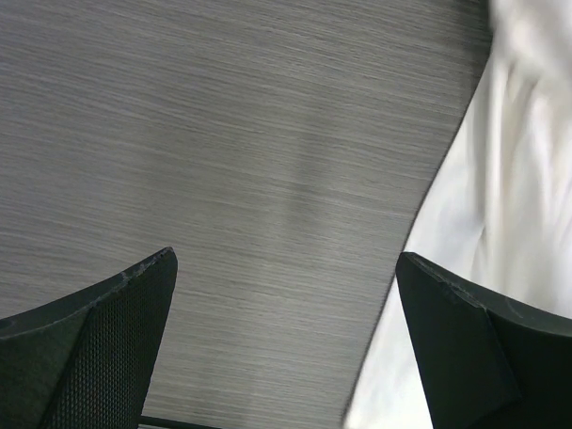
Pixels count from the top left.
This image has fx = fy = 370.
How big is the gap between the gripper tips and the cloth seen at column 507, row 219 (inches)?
10.8 inches.
